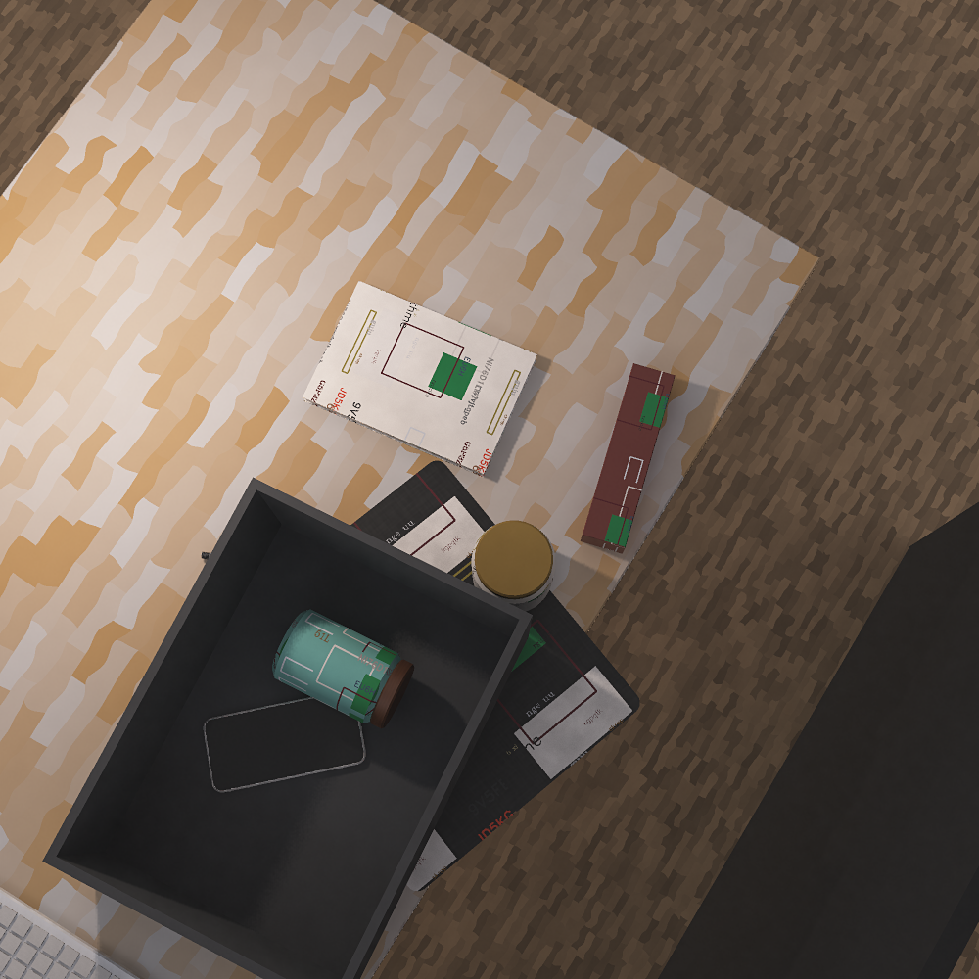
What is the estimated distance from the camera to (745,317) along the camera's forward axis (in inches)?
62.74

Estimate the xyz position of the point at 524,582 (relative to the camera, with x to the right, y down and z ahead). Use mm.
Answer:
(35, 92, 1429)

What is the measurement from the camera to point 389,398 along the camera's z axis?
5.110 ft

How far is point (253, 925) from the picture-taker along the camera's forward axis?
144.8 cm

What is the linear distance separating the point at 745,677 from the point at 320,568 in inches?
38.48

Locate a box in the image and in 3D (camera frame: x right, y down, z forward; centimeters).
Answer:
(628, 458), at (14.7, -3.3, 152.0)

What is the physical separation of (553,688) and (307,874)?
0.315 m

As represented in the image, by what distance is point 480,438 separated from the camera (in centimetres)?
154.7

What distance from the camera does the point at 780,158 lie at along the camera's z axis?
8.131ft

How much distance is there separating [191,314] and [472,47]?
44.88 inches

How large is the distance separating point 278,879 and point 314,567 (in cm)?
32.3

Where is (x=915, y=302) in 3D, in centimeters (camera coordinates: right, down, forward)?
(72.0, -31.7, 241.9)

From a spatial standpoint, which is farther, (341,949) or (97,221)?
(97,221)

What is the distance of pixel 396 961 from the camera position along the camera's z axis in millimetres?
2185

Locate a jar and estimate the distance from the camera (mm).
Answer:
[514,563], 1434 mm

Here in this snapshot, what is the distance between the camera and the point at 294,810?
147.3 cm

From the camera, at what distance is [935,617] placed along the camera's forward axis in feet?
5.959

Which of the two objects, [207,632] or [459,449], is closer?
[207,632]

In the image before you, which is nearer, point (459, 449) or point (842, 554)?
point (459, 449)
